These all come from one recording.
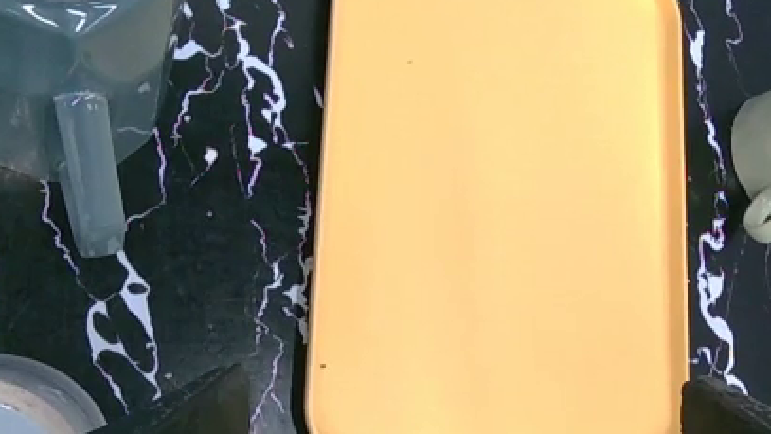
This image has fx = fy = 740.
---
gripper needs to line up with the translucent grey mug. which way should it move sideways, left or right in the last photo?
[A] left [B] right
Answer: [A]
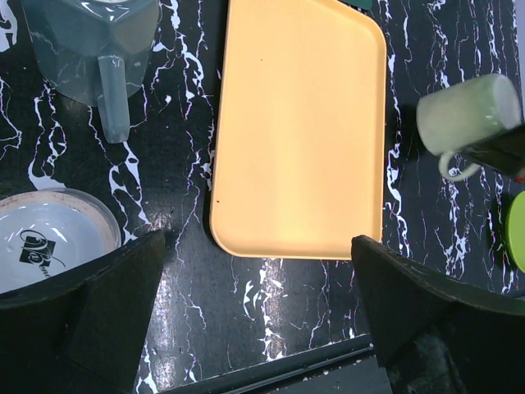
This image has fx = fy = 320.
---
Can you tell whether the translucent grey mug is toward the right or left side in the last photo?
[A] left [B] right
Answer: [A]
